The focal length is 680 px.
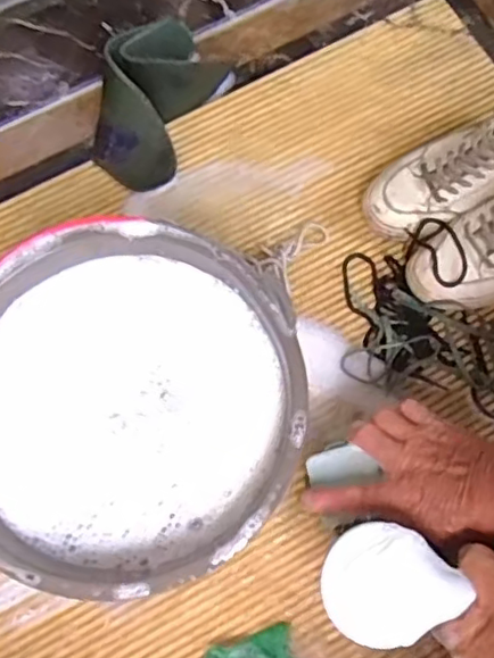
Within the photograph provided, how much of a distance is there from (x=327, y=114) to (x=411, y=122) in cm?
9.8

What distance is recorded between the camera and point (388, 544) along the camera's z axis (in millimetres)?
506

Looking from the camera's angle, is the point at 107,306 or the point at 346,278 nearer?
the point at 107,306

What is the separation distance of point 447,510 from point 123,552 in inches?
10.00

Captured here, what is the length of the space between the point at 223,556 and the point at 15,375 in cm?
23.4

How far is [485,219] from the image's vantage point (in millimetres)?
668

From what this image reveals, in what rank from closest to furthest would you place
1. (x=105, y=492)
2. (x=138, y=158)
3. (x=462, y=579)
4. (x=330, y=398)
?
(x=462, y=579) → (x=105, y=492) → (x=330, y=398) → (x=138, y=158)

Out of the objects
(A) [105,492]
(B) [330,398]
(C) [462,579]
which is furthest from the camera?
(B) [330,398]

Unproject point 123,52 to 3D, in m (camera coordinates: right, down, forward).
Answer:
(-0.135, -0.306, 0.762)

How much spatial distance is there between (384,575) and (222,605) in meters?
0.206

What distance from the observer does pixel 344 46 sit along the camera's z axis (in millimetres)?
805

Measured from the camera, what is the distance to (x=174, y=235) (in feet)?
1.819

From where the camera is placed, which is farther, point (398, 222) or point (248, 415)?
point (398, 222)

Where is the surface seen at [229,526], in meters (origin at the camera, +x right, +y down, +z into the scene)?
(-0.013, 0.150, 0.515)

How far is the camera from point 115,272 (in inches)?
23.13

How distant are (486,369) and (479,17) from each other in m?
0.449

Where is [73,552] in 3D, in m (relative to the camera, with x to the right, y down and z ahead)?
(-0.131, 0.171, 0.527)

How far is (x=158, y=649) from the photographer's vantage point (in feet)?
2.103

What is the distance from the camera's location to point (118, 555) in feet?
1.726

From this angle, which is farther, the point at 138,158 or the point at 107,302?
the point at 138,158

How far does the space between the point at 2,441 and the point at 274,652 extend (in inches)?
12.17

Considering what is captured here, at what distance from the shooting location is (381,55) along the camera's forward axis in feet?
2.638

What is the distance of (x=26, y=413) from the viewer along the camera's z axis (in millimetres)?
567
